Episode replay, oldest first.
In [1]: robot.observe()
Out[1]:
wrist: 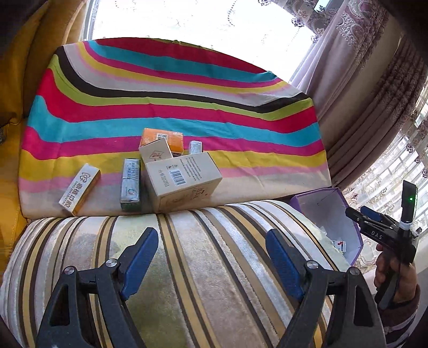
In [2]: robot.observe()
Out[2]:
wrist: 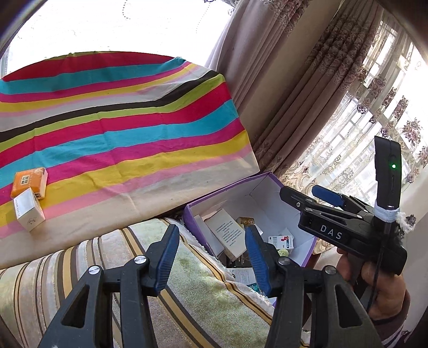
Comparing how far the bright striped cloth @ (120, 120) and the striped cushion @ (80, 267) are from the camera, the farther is the bright striped cloth.
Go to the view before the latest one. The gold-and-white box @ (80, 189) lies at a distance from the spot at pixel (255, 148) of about 368 mm.
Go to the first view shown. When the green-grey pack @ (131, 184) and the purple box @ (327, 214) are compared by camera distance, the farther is the purple box.
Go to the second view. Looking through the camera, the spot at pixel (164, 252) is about 85 mm away.
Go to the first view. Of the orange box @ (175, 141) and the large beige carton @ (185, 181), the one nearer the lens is the large beige carton.
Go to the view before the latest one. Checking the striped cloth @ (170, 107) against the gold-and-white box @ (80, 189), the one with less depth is the gold-and-white box.
